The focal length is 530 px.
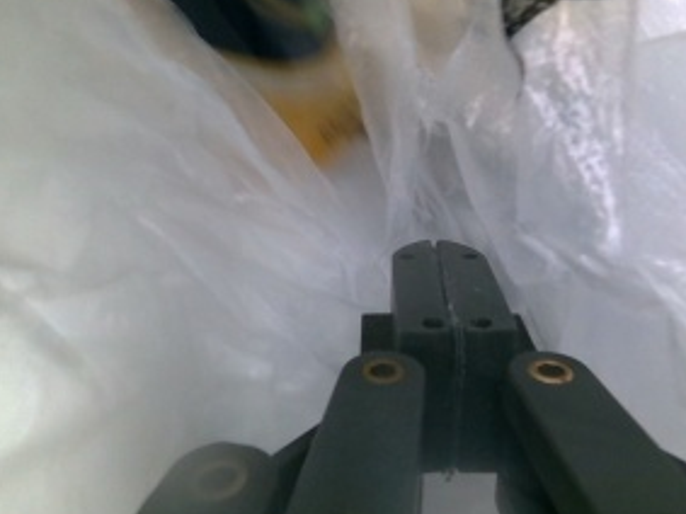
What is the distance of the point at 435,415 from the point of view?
0.082 m

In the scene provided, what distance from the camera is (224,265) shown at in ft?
0.567

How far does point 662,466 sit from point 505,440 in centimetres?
2.7

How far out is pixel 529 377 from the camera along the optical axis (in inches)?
2.64

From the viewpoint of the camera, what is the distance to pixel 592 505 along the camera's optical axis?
0.159 ft

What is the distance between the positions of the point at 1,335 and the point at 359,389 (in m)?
0.156

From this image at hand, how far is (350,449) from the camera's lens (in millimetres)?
57

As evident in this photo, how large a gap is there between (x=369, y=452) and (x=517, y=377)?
0.023 metres

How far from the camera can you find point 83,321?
0.563 feet

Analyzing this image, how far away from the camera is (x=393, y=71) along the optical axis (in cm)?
16.4

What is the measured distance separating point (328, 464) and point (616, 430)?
3.3 cm

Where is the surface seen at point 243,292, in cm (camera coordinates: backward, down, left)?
(-17.2, 1.1, 3.1)

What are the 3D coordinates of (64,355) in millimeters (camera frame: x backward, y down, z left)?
(-170, 30, 86)

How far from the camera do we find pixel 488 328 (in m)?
0.081

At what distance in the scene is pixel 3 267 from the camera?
181 millimetres

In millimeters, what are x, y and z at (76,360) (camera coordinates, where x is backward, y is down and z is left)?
(-169, 32, 82)

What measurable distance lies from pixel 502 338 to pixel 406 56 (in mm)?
112
